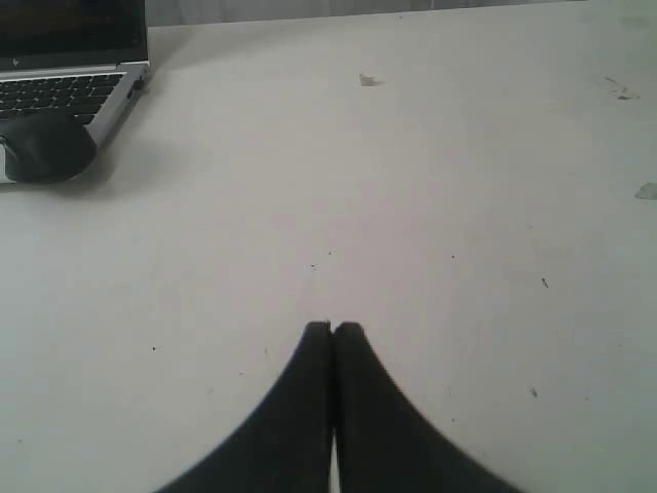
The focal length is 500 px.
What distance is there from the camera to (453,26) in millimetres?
642

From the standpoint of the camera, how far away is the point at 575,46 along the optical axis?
569 mm

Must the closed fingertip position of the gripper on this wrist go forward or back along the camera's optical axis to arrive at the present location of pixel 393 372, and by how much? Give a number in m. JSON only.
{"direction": "forward", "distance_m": 0.137}

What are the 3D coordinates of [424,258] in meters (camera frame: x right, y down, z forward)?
(0.062, 0.022, 0.321)

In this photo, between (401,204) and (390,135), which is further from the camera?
(390,135)

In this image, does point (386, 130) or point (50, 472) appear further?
point (386, 130)

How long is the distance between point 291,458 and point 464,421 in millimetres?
192

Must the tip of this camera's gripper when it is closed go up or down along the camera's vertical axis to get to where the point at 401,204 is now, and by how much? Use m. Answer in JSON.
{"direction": "up", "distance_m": 0.045}

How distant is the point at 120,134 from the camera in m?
0.467

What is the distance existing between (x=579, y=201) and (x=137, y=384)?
1.005 feet

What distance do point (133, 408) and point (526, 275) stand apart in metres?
0.229

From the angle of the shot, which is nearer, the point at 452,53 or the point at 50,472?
the point at 50,472

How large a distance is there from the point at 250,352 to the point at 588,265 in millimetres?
207

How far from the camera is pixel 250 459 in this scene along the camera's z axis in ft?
0.217

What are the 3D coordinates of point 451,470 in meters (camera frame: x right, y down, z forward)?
(0.015, 0.031, 0.063)

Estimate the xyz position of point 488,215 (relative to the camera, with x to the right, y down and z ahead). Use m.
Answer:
(0.112, -0.006, 0.351)

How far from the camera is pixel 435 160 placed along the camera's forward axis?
40.6 cm

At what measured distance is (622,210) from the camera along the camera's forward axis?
1.140 feet

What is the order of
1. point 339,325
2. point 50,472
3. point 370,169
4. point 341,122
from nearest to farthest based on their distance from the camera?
point 50,472 < point 339,325 < point 370,169 < point 341,122

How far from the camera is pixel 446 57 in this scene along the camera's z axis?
56.8cm

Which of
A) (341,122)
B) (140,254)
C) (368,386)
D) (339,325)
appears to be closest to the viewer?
(368,386)

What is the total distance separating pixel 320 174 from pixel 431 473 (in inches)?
13.60

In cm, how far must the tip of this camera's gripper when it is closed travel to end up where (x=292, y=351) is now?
15.6

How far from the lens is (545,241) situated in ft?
1.072

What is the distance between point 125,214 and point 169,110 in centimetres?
16.3

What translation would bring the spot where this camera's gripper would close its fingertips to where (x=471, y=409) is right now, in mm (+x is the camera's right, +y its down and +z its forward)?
(67, 56, 120)

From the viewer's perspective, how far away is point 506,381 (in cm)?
25.0
